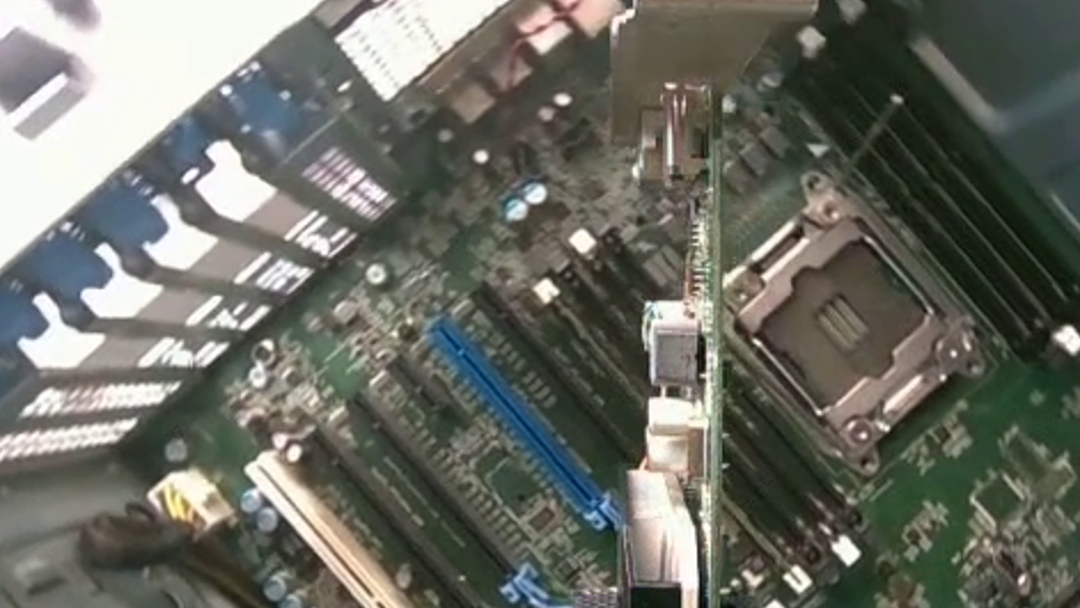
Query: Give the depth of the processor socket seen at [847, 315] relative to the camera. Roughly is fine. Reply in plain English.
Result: Maybe 14 inches.
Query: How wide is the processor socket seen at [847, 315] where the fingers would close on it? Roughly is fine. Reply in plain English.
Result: Looks like 3 inches.
